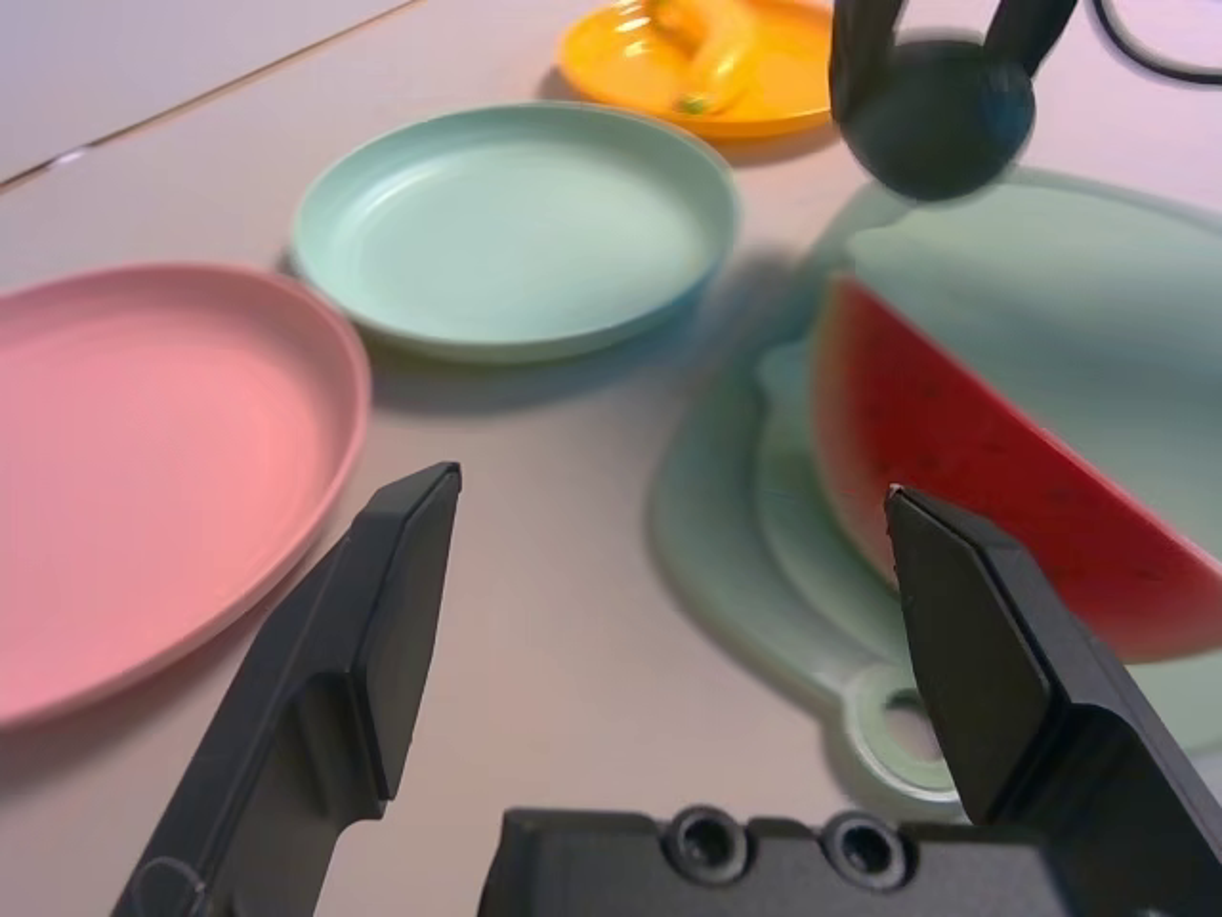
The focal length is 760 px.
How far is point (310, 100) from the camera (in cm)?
45.3
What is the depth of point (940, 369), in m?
0.189
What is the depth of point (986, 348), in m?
0.297
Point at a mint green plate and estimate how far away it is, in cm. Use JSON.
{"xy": [541, 230], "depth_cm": 34.6}
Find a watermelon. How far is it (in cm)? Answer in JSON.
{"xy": [905, 415], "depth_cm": 19.7}
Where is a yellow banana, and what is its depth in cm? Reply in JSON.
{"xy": [715, 56], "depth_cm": 42.3}
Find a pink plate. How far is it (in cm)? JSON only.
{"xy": [184, 402], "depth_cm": 27.0}
